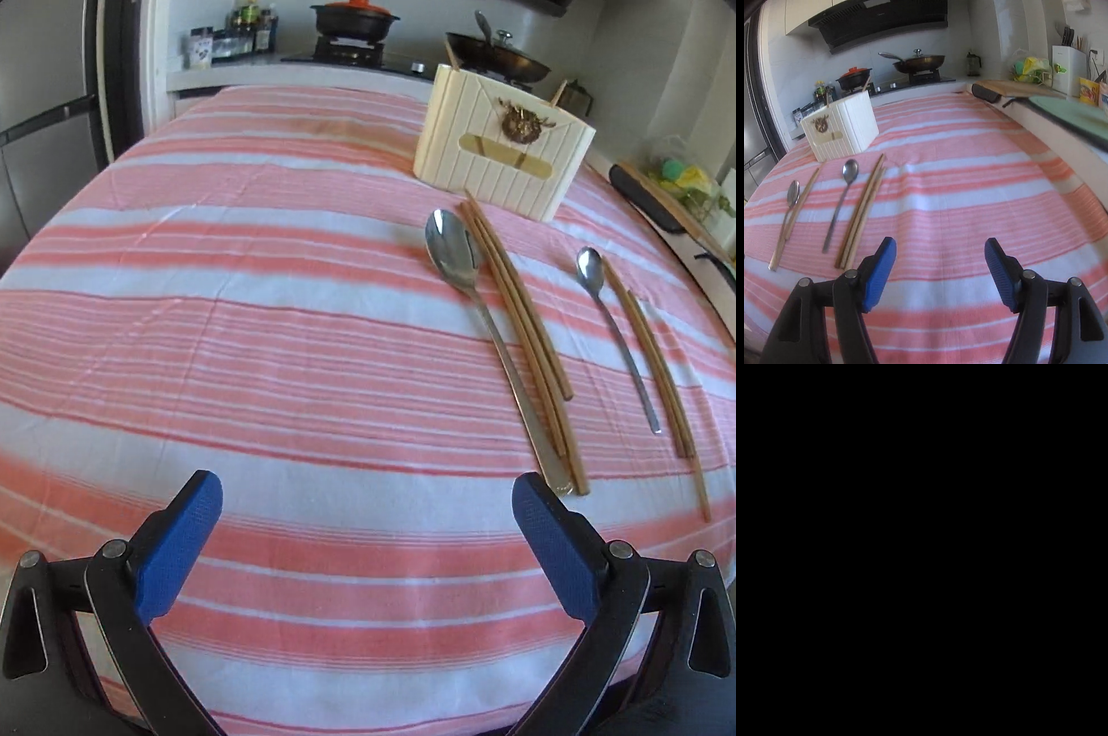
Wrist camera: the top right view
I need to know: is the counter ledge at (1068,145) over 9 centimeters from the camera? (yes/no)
yes
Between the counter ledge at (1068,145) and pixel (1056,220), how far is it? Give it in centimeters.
13.1
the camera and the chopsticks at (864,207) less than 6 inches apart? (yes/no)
no
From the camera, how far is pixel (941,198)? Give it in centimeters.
21.2
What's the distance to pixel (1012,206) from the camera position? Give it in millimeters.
180
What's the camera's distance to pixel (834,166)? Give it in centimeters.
34.5
